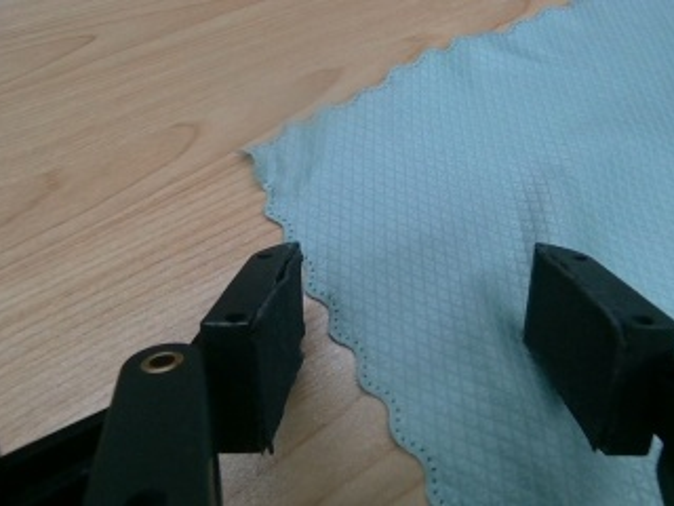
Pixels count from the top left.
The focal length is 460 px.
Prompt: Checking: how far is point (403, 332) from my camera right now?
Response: 107 mm

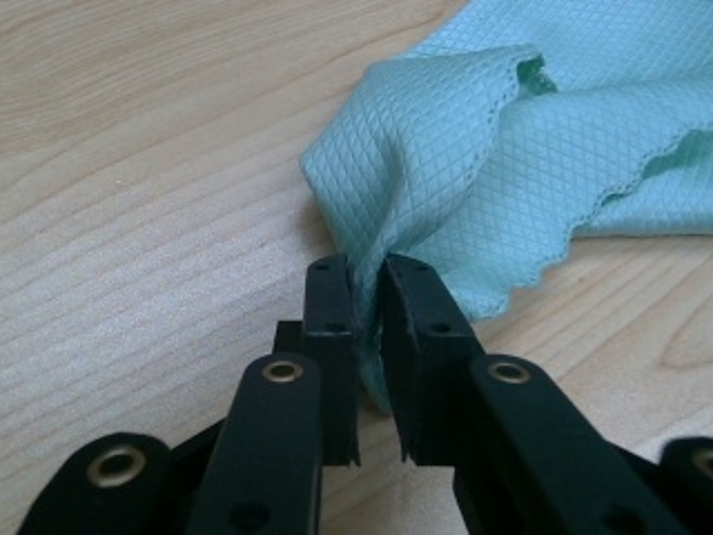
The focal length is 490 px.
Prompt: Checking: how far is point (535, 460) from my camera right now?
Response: 54 mm

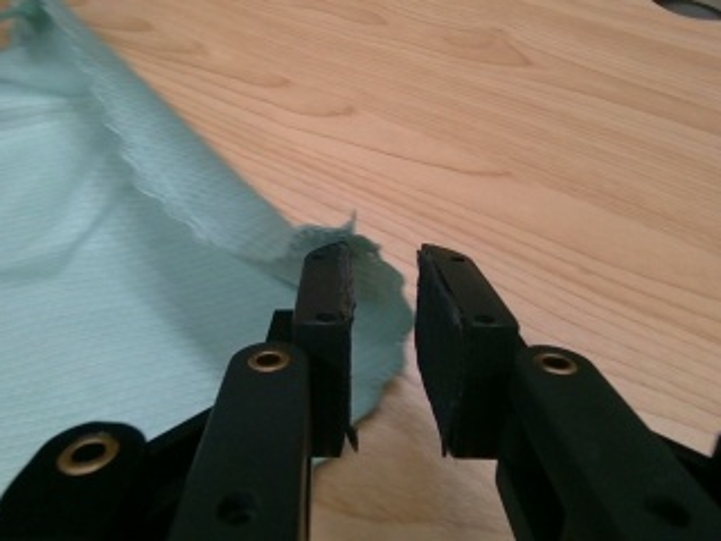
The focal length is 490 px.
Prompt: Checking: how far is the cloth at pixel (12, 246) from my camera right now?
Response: 160 mm

